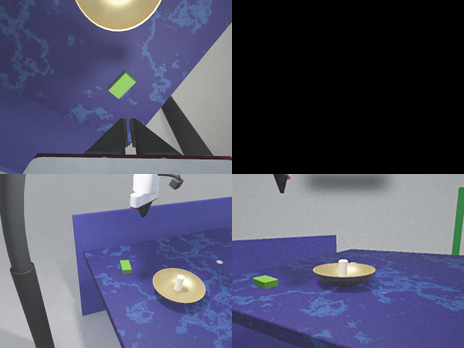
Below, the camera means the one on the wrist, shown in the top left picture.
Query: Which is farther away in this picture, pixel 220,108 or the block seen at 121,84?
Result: pixel 220,108
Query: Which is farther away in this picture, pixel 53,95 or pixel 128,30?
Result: pixel 53,95
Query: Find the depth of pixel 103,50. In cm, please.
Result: 35.1
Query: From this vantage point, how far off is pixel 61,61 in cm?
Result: 36.6
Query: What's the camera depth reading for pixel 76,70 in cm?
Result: 37.5
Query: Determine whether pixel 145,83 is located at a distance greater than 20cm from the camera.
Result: yes
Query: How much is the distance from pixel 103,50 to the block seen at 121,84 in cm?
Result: 9.6
